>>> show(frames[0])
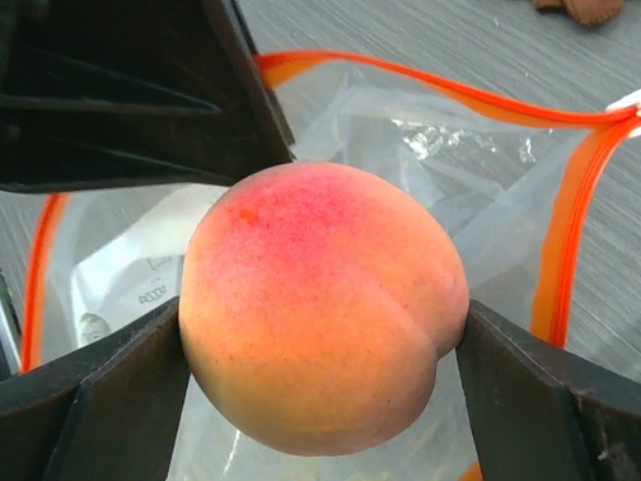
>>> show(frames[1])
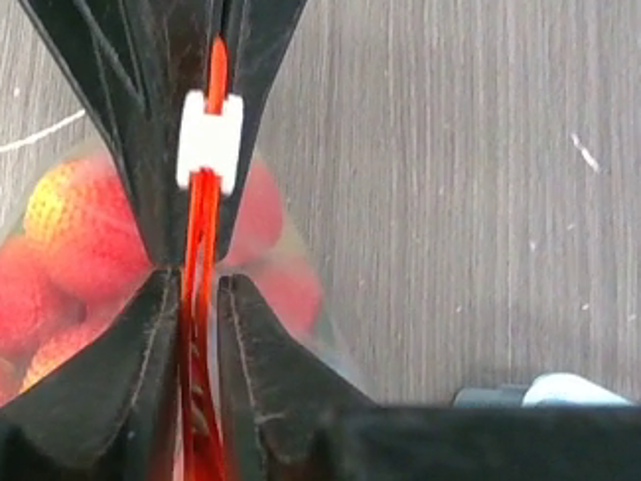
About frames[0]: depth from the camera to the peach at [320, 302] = 4.1in
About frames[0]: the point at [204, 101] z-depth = 4.5in
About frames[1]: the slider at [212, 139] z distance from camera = 5.2in
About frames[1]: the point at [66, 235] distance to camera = 7.9in
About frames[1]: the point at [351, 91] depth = 16.2in
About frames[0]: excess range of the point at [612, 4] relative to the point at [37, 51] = 11.2in
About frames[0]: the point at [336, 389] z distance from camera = 4.1in
